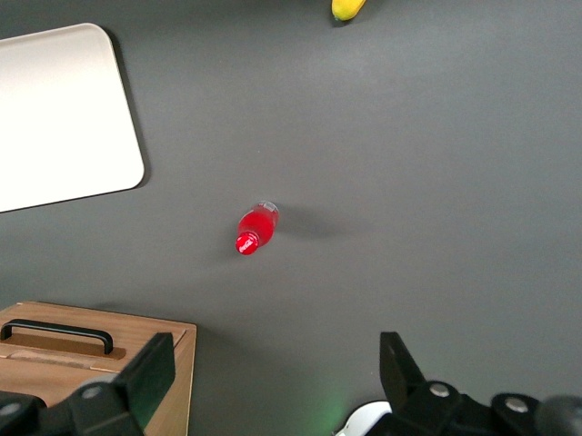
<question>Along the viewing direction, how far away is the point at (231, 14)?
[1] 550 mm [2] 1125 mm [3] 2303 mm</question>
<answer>[1]</answer>
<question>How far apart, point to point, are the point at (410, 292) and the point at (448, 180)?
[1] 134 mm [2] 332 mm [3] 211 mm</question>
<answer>[3]</answer>
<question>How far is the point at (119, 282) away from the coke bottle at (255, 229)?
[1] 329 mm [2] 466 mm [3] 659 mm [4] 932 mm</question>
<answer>[1]</answer>
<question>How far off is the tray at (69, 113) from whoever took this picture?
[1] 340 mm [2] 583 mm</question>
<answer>[2]</answer>
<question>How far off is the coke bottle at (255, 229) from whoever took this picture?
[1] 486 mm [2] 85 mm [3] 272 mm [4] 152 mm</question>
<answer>[1]</answer>
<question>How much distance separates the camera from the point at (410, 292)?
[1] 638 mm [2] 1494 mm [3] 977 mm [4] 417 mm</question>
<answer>[1]</answer>
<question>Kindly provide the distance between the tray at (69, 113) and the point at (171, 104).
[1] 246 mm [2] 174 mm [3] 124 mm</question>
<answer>[2]</answer>
